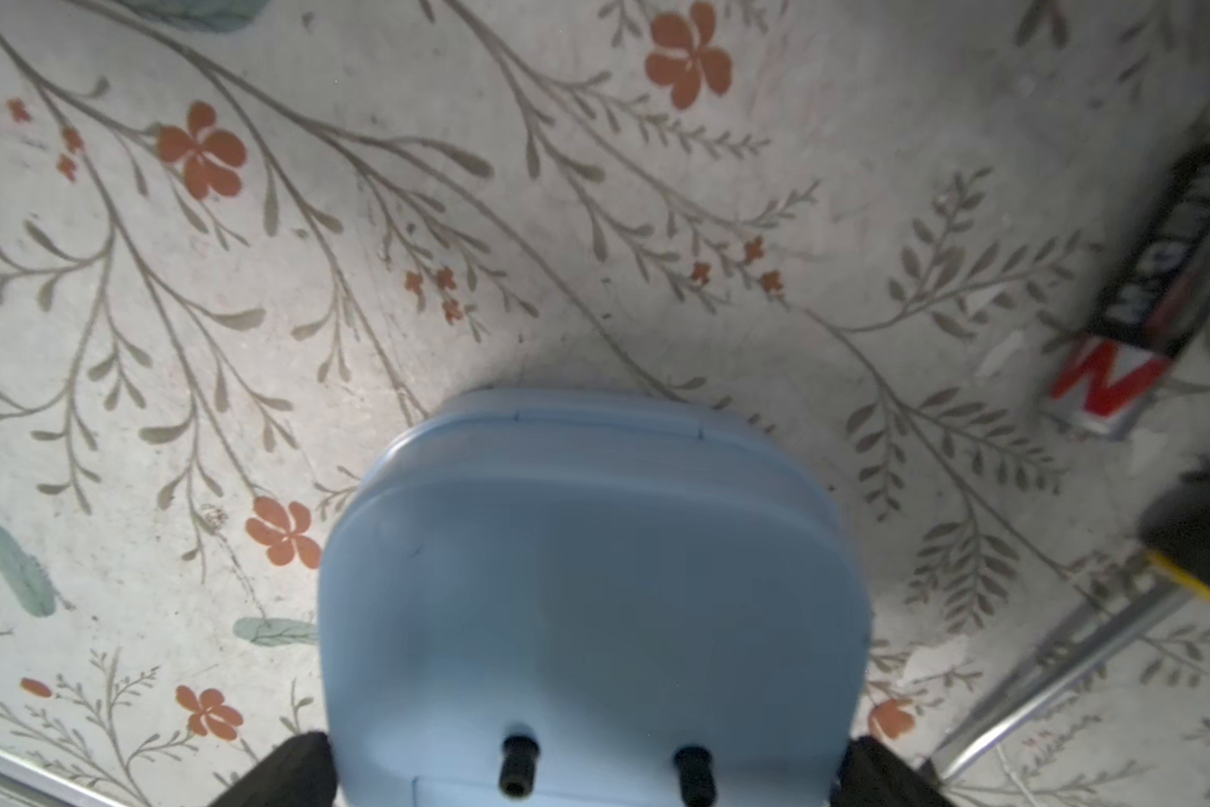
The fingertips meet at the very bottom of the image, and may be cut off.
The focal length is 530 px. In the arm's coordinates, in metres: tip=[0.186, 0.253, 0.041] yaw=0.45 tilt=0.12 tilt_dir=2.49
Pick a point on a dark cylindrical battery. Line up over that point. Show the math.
Dark cylindrical battery: at (1196, 267)
Where the gripper would land: (591, 764)
Offset right in the image ≈ 0.092 m
Offset up in the image ≈ 0.079 m
Image right, in the arm's axes = (cos(yaw), sin(yaw)) = (cos(0.45), sin(0.45)) = (0.900, 0.435)
Image up, in the arm's axes = (-sin(yaw), cos(yaw)) = (-0.435, 0.900)
Move = offset right · image right + offset up · image up = 0.092 · (0.900, 0.435) + 0.079 · (-0.435, 0.900) = (0.048, 0.111) m
Target = tip + move = (0.186, 0.253) + (0.048, 0.111) = (0.234, 0.364) m
Length of the move = √(0.048² + 0.111²) = 0.121 m
Already lined up (within 0.02 m)? 0.121 ≥ 0.02, so no
